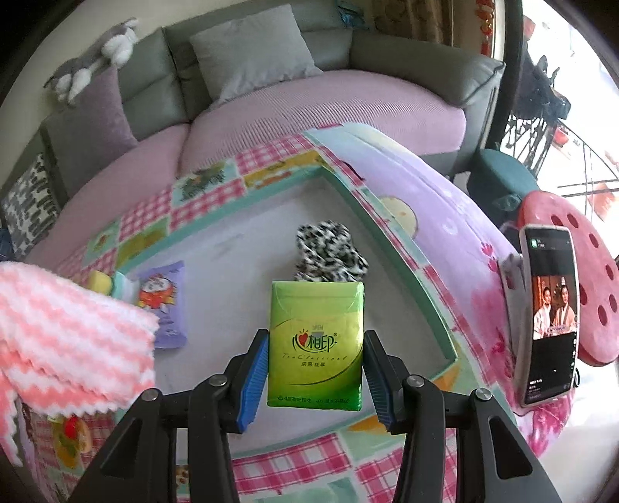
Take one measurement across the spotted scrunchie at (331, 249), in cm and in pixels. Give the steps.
Physical size ≈ 4.4 cm
Edge pixels: (299, 251), (358, 251)
Size in the image = 358 - 299 = 59 px
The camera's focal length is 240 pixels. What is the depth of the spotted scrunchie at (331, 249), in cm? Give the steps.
Distance = focal length × physical size / size in the image = 240 × 4.4 / 59 = 17.9 cm
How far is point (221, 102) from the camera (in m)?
0.573
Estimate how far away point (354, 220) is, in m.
0.219
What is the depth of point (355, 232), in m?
0.216
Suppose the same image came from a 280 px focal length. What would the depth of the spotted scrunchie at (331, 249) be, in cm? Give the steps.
Distance = focal length × physical size / size in the image = 280 × 4.4 / 59 = 20.9 cm
